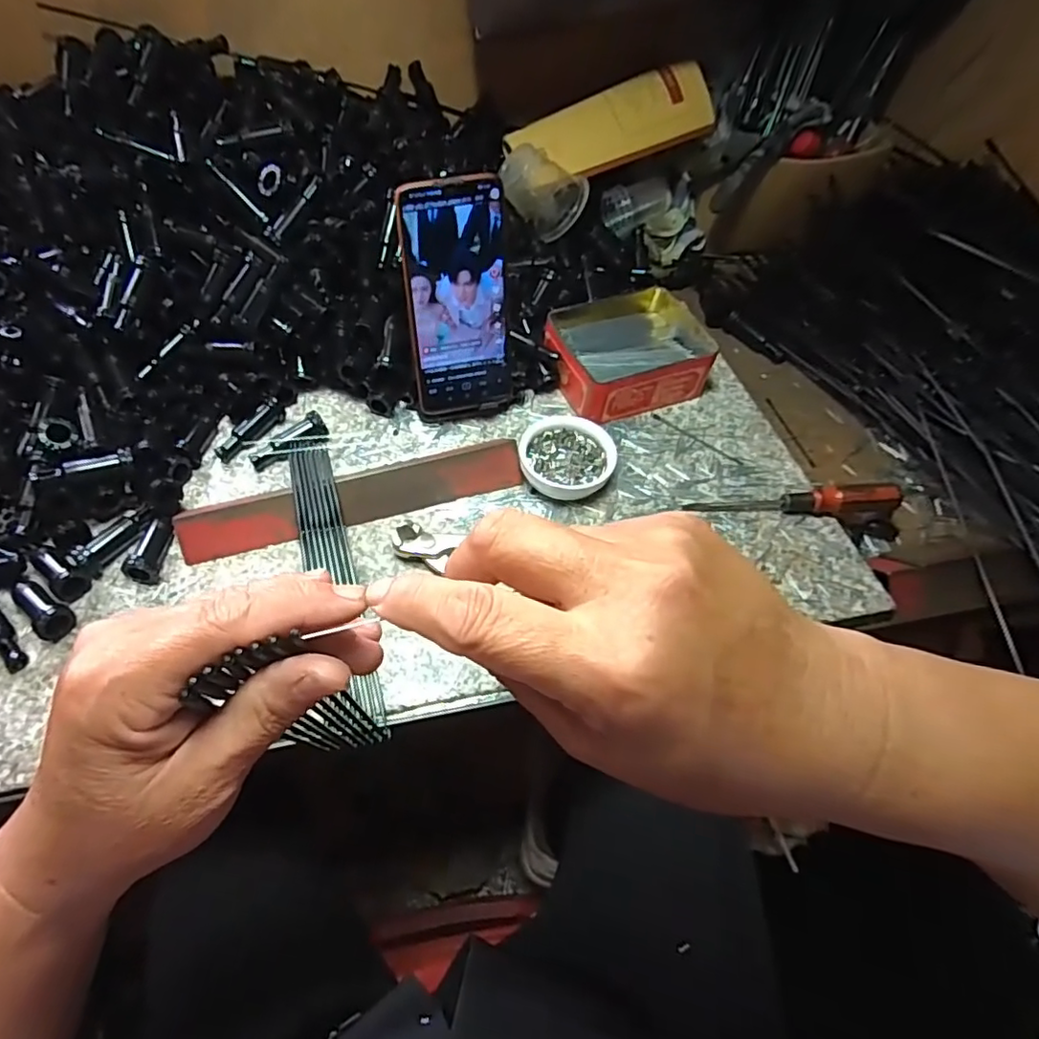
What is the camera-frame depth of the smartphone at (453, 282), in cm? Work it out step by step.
Edge pixels: (446, 177), (473, 415)
Actual size parallel to the image plane ≈ 18.3 cm
Apparent size = √((473 − 446)² + (415 − 177)²) = 240 px
Focal length ≈ 600 px
Depth = focal length × actual size / apparent size = 600 × 18.3 / 240 = 45.8 cm
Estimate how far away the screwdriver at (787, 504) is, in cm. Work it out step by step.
Edge pixels: (681, 507), (904, 497)
Actual size parallel to the image plane ≈ 16.6 cm
Apparent size = √((904 − 681)² + (507 − 497)²) = 223 px
Depth = focal length × actual size / apparent size = 600 × 16.6 / 223 = 44.7 cm
